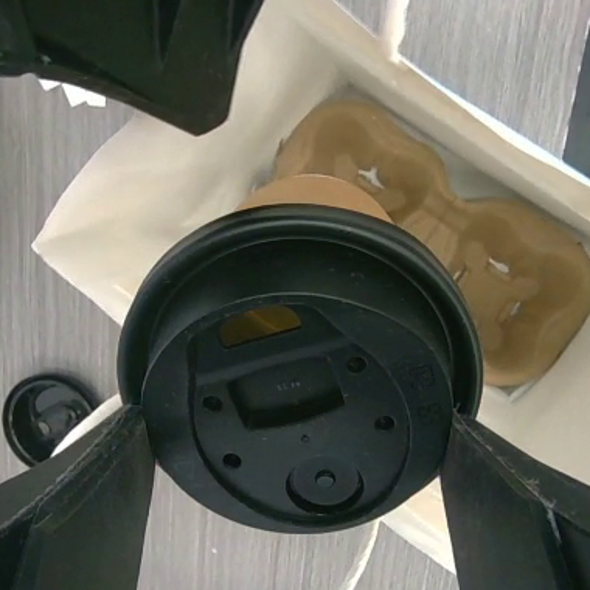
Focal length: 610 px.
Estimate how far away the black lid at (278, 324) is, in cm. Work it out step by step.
Actual size ≈ 8.0 cm
Opposite edges: (220, 219), (384, 512)
Apparent size = √((384 − 220)² + (512 − 219)²) = 336 px
Depth = focal length × actual size ÷ apparent size = 610 × 8.0 ÷ 336 = 14.5 cm
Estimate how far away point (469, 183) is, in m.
0.39
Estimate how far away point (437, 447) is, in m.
0.14
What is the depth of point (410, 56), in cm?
40.5
